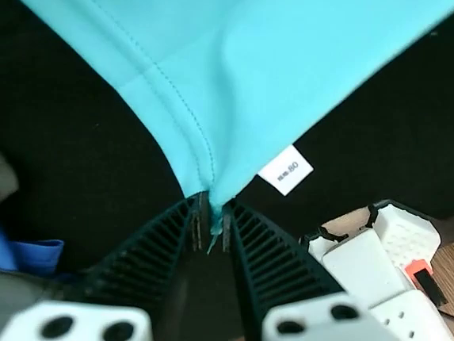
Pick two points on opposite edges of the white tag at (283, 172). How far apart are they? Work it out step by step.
Actual span ≈ 2.6 cm
Edges: (271, 184), (302, 156)
Span in the image = √((302 - 271)² + (184 - 156)²) = 42 px
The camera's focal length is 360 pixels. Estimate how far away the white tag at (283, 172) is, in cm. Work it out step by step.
Distance = focal length × actual span / span in the image = 360 × 2.6 / 42 = 22.3 cm
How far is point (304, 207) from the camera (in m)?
0.24
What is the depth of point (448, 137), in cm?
22.3
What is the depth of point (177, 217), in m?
0.12
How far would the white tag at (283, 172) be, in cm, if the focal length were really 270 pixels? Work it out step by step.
Distance = focal length × actual span / span in the image = 270 × 2.6 / 42 = 16.7 cm
